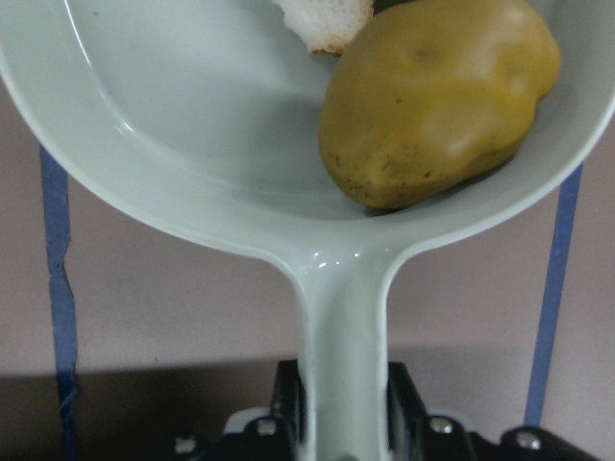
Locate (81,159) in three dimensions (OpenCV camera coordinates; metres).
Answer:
(-0.073, -0.023, 0.143)

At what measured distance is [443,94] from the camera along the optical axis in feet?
0.460

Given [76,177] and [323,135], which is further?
[323,135]

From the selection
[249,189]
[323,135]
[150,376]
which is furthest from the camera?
[150,376]

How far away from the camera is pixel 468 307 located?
0.750 ft

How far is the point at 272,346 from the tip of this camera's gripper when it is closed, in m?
0.066

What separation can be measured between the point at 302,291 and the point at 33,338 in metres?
0.141

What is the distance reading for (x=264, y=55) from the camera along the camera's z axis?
0.181 metres

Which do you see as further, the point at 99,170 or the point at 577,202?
the point at 577,202

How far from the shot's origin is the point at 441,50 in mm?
141

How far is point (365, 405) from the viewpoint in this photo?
138 mm

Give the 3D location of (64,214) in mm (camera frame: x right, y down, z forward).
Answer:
(-107, -7, 195)

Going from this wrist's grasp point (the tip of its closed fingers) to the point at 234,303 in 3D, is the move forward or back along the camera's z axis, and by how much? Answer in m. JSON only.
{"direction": "forward", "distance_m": 0.053}

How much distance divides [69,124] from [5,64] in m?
0.025

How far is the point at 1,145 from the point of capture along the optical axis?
0.612 ft

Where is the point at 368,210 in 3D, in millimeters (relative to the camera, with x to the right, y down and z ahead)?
(23, -8, 172)

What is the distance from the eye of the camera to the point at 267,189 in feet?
0.610

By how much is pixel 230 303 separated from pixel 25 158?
108mm

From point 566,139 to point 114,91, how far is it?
0.168 metres

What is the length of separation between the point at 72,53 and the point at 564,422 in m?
0.302

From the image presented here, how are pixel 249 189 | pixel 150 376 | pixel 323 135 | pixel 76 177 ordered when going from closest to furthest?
1. pixel 76 177
2. pixel 323 135
3. pixel 249 189
4. pixel 150 376

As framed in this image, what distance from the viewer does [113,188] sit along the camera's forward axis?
0.144 m

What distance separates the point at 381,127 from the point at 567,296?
15.9 centimetres

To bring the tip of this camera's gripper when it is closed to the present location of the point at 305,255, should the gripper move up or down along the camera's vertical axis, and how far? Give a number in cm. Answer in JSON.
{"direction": "up", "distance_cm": 4.9}

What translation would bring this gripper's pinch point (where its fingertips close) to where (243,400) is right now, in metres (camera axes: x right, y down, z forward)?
(-0.045, 0.027, 0.063)

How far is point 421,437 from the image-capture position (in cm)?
11.0

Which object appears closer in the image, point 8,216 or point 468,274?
point 8,216
